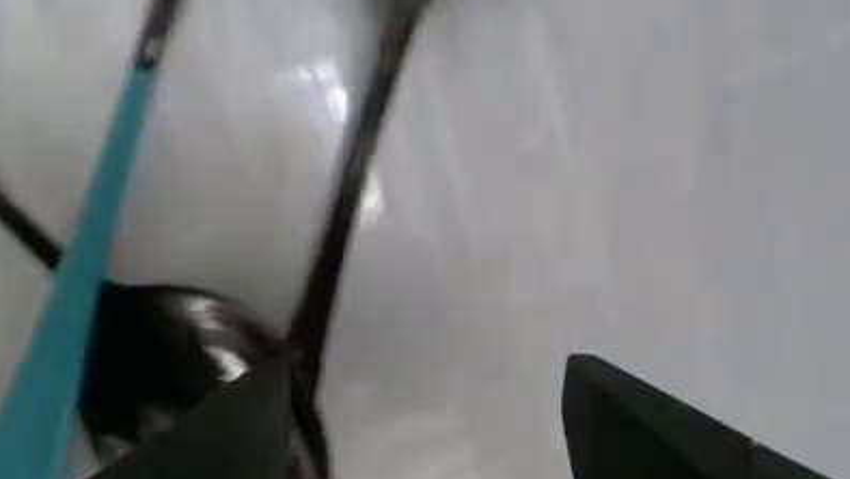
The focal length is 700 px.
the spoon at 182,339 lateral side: Left.
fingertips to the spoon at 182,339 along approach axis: 0.8 inches.
